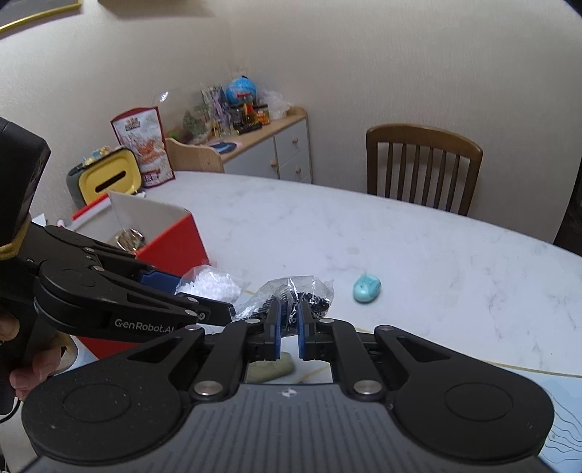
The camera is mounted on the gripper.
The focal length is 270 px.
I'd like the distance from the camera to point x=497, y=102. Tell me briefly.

Estimated at 68.7 cm.

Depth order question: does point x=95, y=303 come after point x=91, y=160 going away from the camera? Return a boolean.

false

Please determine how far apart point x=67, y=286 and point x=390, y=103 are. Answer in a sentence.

I get 112.3 cm.

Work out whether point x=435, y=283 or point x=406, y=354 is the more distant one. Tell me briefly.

Point x=435, y=283.

